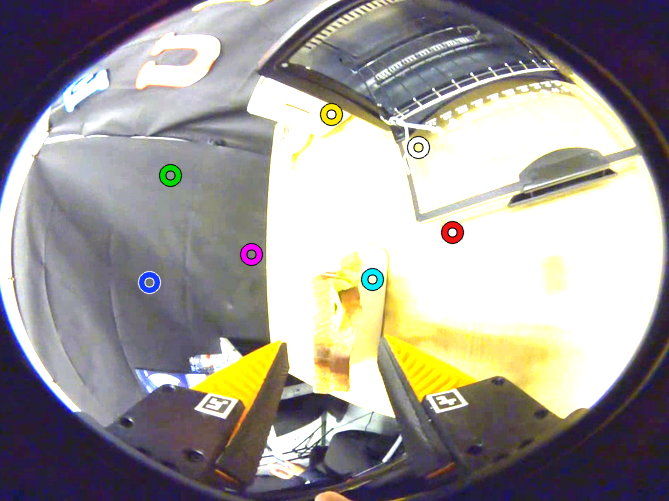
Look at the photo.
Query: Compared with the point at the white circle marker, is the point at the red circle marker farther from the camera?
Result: No
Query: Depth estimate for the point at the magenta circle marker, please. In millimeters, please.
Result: 759 millimetres
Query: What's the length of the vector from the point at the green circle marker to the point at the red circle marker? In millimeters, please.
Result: 828 millimetres
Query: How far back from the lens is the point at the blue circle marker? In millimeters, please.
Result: 533 millimetres
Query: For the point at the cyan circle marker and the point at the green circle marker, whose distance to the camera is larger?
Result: The point at the green circle marker
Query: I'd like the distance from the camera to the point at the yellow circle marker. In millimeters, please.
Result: 298 millimetres
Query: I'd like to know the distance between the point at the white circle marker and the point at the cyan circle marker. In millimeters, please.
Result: 183 millimetres
